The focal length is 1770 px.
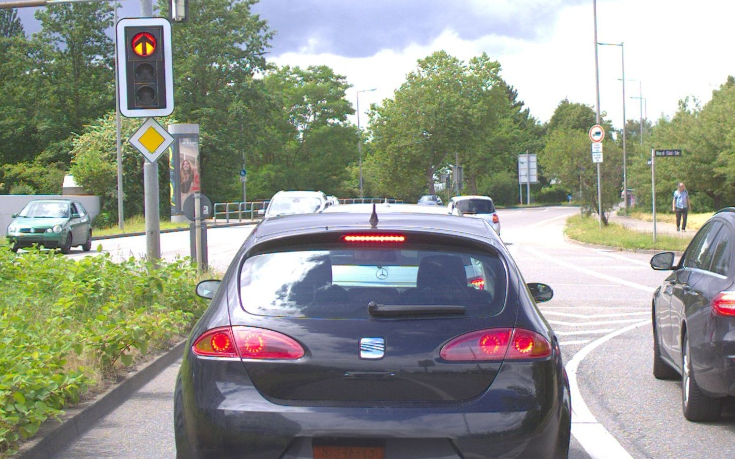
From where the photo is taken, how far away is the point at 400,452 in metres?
7.15

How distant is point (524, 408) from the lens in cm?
729

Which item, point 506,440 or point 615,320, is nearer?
point 506,440

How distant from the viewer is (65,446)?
10.3m

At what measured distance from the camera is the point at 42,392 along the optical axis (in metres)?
9.95

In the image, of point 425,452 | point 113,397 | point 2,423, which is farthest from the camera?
point 113,397

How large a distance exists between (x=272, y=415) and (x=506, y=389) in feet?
3.13

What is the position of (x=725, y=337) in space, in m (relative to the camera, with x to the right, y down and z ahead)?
(2.23, 0.67, 11.03)

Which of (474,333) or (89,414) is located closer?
(474,333)

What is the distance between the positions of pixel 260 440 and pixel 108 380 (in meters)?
5.72

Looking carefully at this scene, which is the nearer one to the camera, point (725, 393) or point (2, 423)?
point (2, 423)

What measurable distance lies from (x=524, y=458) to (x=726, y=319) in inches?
163

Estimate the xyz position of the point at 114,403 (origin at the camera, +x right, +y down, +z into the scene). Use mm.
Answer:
(-1733, 1189, 12160)

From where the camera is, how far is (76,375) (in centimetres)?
1239

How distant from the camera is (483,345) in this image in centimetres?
729

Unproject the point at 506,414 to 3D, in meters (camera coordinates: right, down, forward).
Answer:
(0.56, 0.74, 7.16)

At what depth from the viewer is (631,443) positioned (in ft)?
36.8

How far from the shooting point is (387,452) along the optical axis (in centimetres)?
714

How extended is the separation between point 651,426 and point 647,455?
1486mm

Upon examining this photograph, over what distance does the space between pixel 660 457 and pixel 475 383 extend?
3.67 m

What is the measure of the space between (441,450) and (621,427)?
505 cm

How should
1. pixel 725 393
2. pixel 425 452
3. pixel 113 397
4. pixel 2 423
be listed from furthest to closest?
pixel 113 397
pixel 725 393
pixel 2 423
pixel 425 452

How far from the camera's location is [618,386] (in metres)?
14.7
